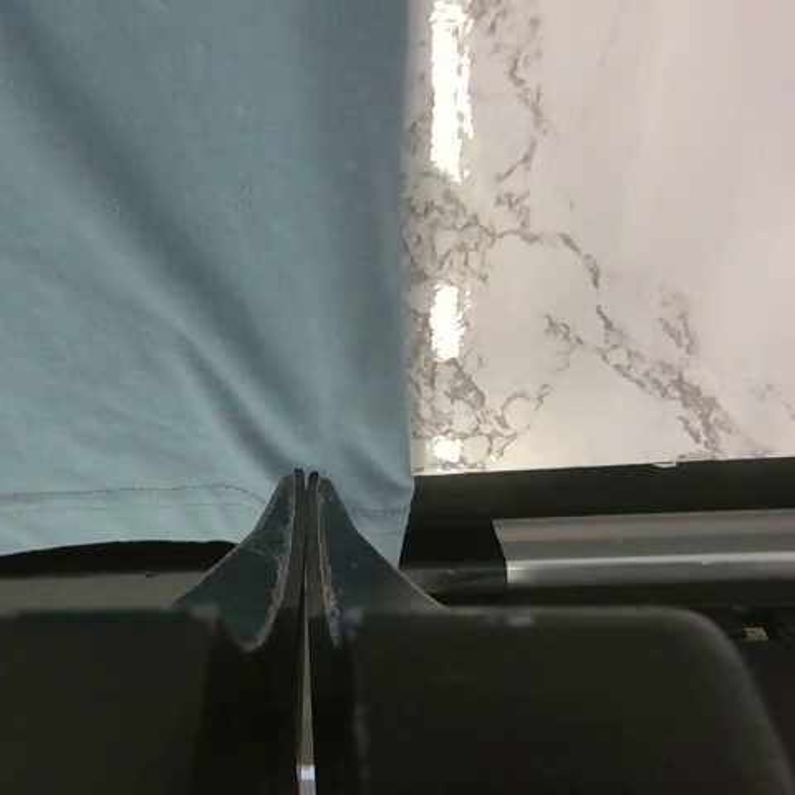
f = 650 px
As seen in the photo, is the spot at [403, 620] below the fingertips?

yes

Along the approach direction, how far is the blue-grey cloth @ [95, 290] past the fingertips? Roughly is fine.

0.04m

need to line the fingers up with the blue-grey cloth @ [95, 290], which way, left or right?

left

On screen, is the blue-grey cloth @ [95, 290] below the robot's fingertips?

no

